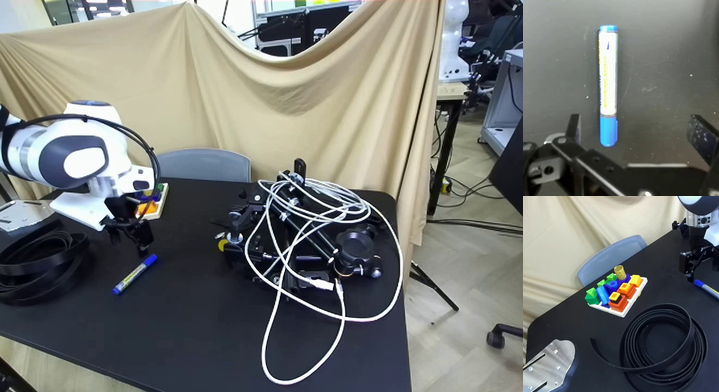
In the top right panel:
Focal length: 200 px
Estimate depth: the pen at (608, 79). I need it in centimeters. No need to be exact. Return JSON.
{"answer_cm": 20}
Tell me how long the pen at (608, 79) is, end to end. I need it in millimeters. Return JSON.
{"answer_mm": 130}
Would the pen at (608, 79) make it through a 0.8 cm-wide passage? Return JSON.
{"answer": false}
